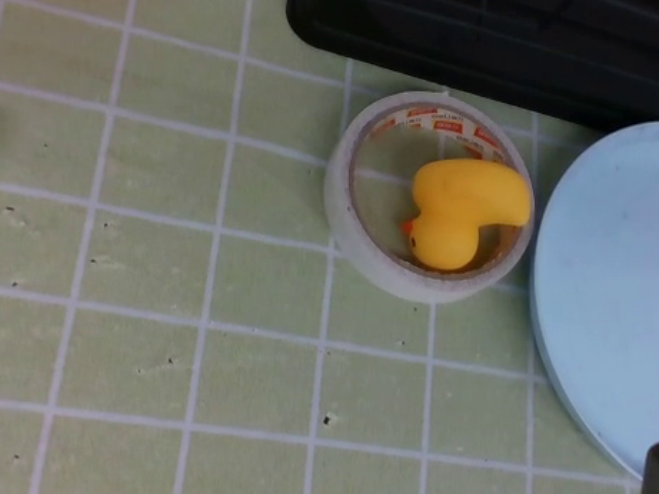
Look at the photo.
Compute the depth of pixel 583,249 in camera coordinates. 16.0 in, roughly.
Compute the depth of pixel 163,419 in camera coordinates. 12.9 in, roughly.
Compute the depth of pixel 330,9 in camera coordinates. 15.4 in, roughly.
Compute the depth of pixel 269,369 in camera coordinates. 13.6 in, roughly.
